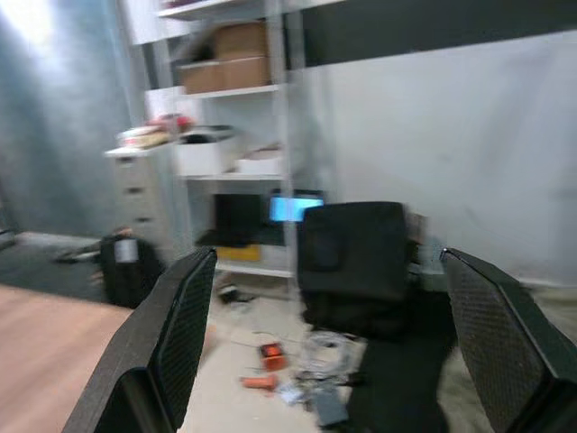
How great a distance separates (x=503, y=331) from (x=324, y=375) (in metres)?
1.13

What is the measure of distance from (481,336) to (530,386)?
0.69 inches

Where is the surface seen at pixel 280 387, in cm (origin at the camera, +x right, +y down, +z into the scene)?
(-2.3, 52.6, 109.2)

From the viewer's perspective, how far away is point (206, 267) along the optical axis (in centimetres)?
9.2

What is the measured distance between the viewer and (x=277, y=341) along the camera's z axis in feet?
4.19

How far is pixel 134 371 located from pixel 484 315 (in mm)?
73

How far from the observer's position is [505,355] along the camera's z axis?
74 mm

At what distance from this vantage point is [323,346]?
121.4cm

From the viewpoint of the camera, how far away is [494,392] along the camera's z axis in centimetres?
7.8

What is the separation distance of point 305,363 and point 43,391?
0.91 metres

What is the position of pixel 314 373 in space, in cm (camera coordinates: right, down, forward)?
(7.8, 49.2, 110.7)

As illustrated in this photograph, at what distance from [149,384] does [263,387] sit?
1.16 m

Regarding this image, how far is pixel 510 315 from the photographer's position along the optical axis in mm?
72

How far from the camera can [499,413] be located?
0.08 meters

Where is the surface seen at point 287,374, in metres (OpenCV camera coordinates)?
(-0.005, 0.507, 1.133)

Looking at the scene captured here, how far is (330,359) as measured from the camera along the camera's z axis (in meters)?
1.15

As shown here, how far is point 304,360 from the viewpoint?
1176mm

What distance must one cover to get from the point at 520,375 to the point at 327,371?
3.731 feet
